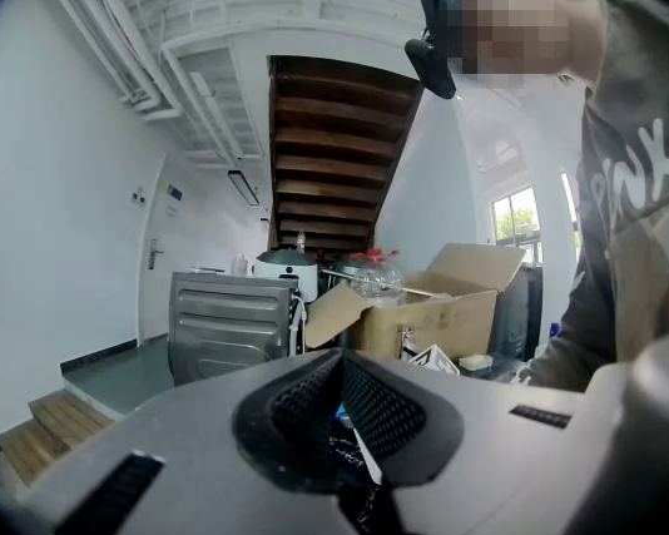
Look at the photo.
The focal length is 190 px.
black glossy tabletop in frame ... no
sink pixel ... no sink visible
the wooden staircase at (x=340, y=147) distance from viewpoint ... 1.58 metres
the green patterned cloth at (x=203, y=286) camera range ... not in view
